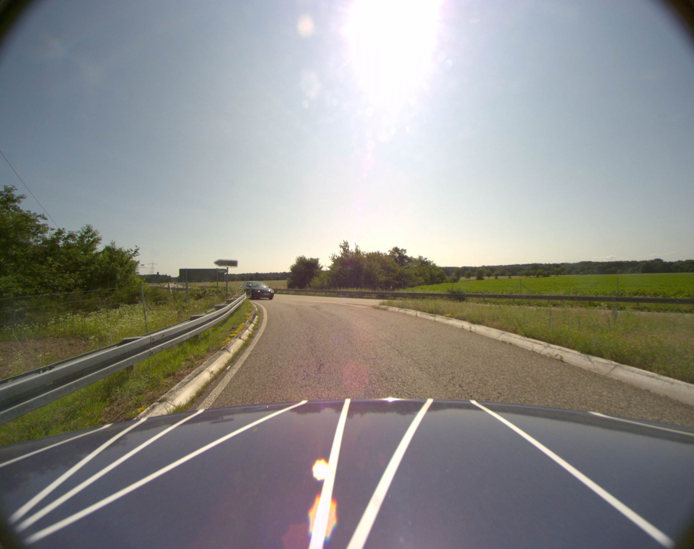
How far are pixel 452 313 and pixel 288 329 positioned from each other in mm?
5476

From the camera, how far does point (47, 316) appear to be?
1150 centimetres

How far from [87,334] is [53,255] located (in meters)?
8.18

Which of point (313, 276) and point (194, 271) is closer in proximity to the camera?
point (194, 271)

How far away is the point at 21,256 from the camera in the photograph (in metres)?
12.6

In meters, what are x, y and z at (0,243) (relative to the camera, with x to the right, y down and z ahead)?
(-15.66, -1.54, 10.97)

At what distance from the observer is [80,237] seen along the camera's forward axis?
16.9 m

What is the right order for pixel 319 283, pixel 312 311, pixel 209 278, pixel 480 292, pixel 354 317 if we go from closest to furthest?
pixel 354 317
pixel 312 311
pixel 209 278
pixel 480 292
pixel 319 283

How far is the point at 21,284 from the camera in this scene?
12.3 m

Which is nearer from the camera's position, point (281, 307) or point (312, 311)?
point (312, 311)

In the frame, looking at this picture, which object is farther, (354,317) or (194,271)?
(194,271)

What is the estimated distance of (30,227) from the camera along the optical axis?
12.0 m

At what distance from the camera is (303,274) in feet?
155

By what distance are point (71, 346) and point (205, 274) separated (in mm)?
7171

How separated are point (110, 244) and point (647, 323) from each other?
2708 centimetres

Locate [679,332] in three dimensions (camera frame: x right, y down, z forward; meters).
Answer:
(7.99, 1.34, 5.88)

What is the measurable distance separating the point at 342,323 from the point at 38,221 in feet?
65.1

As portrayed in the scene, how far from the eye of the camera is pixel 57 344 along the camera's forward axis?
9.62m

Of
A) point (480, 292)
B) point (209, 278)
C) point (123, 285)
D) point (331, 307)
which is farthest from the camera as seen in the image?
point (480, 292)

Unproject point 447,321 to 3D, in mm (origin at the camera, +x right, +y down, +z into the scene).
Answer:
(3046, 1367, 7522)

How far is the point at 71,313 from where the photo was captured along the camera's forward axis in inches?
511

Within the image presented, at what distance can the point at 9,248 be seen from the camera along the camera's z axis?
11.3 metres

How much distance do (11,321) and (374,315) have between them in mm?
16646
